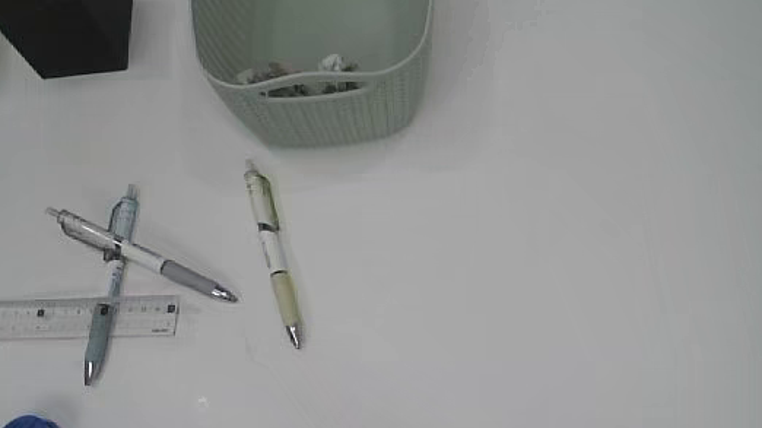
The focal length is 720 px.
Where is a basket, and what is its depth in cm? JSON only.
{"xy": [247, 27], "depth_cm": 55.4}
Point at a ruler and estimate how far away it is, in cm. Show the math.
Position in the image: (143, 316)
Opposite edges: (74, 299), (74, 338)
Span in the image = 338 - 299 = 39 px
True span ≈ 2.9 cm
Distance from the camera = focal length * true span / span in the image = 720 * 2.9 / 39 = 53.5 cm
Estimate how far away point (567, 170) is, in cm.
49.4
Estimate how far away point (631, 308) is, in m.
0.457
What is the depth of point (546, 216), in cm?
48.5
